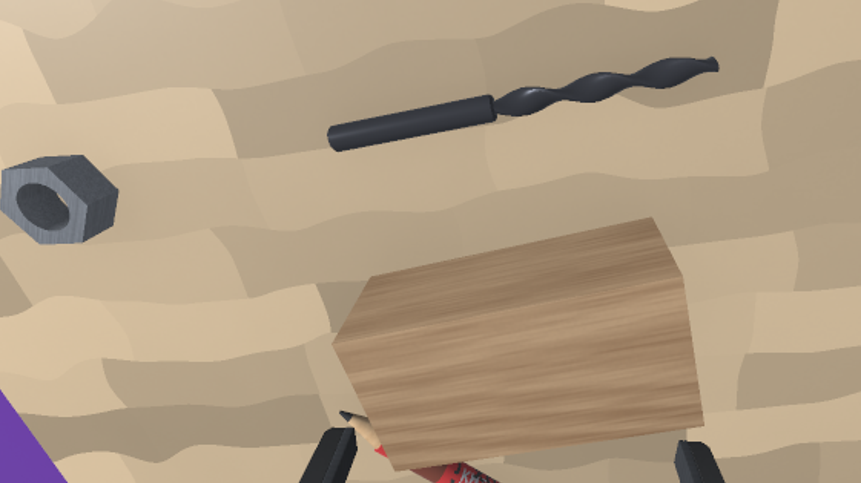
Prompt: What planar nudge makes the fingers point straight at the drill bit? Give it in centimeters. A rough figure will do. Count right and up as positive.
Response: 0, 7

Prompt: What planar nudge makes the fingers point straight at pixel 293,270? Give it in centimeters. A rough figure will do. Positive means right and up.
Response: -5, 3

Prompt: What planar nudge makes the fingers point straight at the nut located at 48,209? Give it in centimeters. A rough figure will do. Use signs: + is right and up.
Response: -10, 4

Prompt: What planar nudge makes the fingers point straight at the block? Give it in centimeters. A rough figure will do. Positive means right and up.
Response: 0, 3

